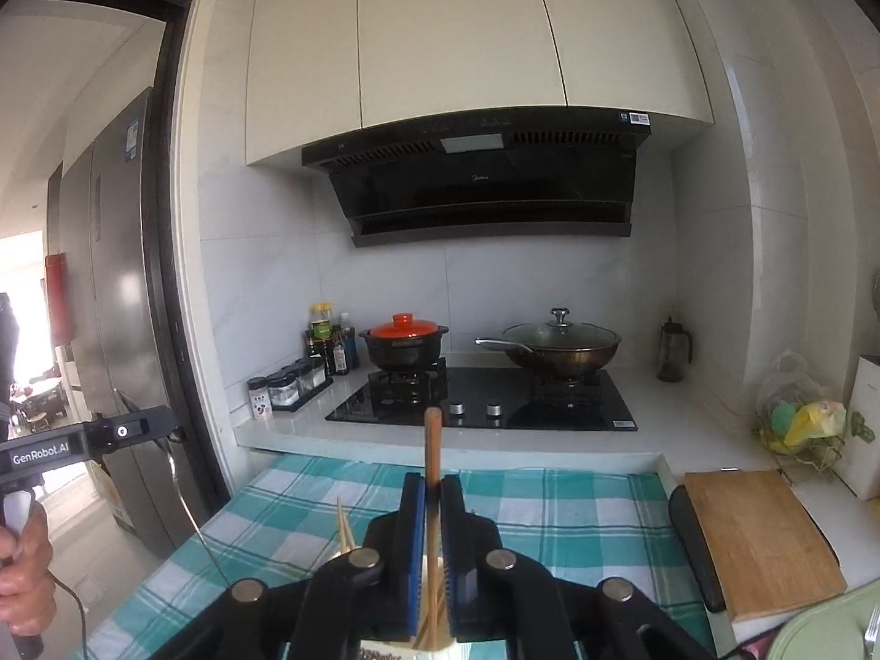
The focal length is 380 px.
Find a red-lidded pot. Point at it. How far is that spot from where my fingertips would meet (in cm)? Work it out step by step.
Where the fingertips would meet: at (433, 487), depth ≈ 12.9 cm
Red-lidded pot: at (402, 341), depth ≈ 96.4 cm
Ahead = object depth - fingertip depth = 96.4 - 12.9 = 83.5 cm
Right of the fingertips ≈ -7.0 cm
Down from the fingertips ≈ -14.2 cm
Distance = √(ahead² + right² + down²) = √(83.5² + (-7.0)² + (-14.2)²) = 85.0 cm
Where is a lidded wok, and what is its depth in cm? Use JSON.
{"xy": [562, 344], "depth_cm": 82.9}
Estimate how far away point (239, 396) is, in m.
0.940
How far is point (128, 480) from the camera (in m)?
1.178
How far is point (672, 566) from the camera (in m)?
0.431
